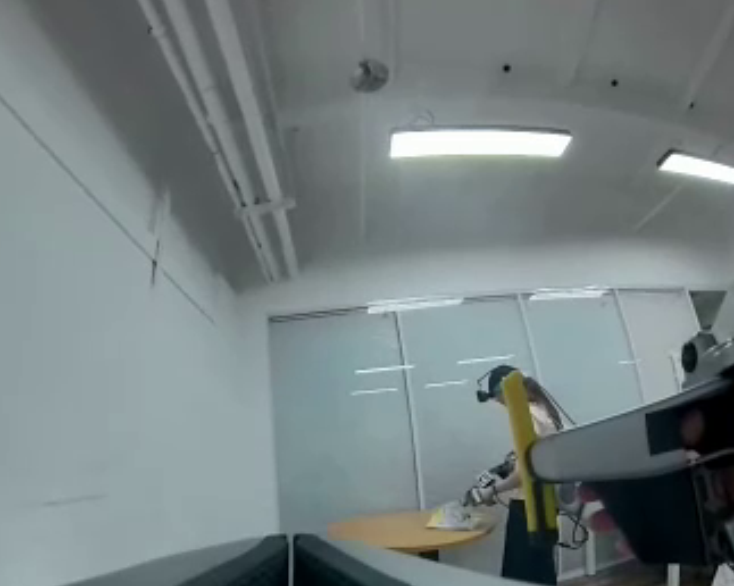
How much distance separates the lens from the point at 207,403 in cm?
182.2

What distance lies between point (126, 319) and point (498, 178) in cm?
342.7

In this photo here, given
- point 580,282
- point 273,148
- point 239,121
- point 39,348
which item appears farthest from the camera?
point 580,282

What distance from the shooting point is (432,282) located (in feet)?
9.648

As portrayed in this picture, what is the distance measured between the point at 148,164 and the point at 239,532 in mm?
2436

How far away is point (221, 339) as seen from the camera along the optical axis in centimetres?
228.3

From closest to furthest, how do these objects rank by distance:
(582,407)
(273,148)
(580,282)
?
(273,148) < (582,407) < (580,282)

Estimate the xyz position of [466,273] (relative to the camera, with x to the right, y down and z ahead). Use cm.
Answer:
(84.7, -17.6, 300.1)

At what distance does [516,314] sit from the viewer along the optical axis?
2853 millimetres

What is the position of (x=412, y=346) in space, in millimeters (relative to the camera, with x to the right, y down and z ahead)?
(359, 406, 2689)

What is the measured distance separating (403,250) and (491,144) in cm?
125.0

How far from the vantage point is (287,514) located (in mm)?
2020

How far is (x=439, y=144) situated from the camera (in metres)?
2.018

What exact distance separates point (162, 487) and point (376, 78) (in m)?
2.182

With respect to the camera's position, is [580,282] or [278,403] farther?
[580,282]

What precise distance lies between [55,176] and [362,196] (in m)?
2.021

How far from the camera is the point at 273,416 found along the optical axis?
7.725 ft

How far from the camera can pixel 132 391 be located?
110.5cm

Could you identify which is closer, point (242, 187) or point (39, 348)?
point (39, 348)

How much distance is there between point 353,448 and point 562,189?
128.18 inches

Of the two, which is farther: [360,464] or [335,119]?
[335,119]

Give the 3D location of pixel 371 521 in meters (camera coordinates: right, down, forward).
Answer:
(0.086, 1.434, 1.887)

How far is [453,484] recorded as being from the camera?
2.221 meters
